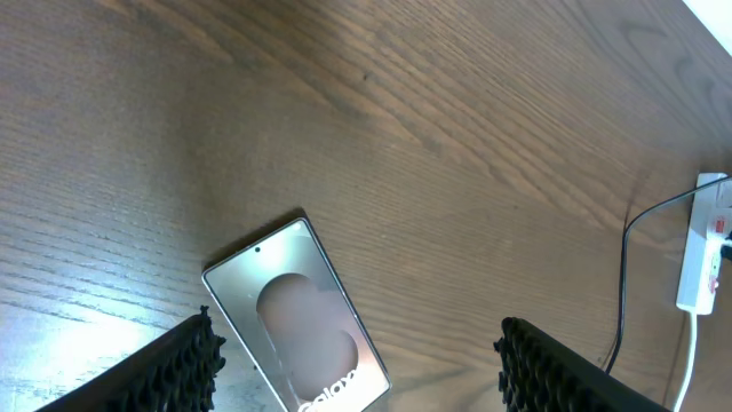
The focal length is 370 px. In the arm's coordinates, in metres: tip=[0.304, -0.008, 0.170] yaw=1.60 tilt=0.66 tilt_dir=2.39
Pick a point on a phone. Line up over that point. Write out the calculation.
Phone: pixel (276, 287)
Spot straight below the gripper: (241, 254)
Error right in the picture ~ 0.024 m
Error up in the picture ~ -0.026 m
Picture right, in the arm's axes = (cos(yaw), sin(yaw)) = (cos(1.60), sin(1.60)) = (-0.029, 1.000)
Picture up, in the arm's axes = (-sin(yaw), cos(yaw)) = (-1.000, -0.029)
Move = error right * picture right + error up * picture up = 0.024 * (-0.029, 1.000) + (-0.026) * (-1.000, -0.029) = (0.025, 0.025) m
Target = tip + move = (0.304, -0.008) + (0.025, 0.025) = (0.329, 0.017) m
Distance to move = sqrt(0.025**2 + 0.025**2) = 0.035 m
Lined up to begin with (within 0.02 m)? 0.035 >= 0.02, so no
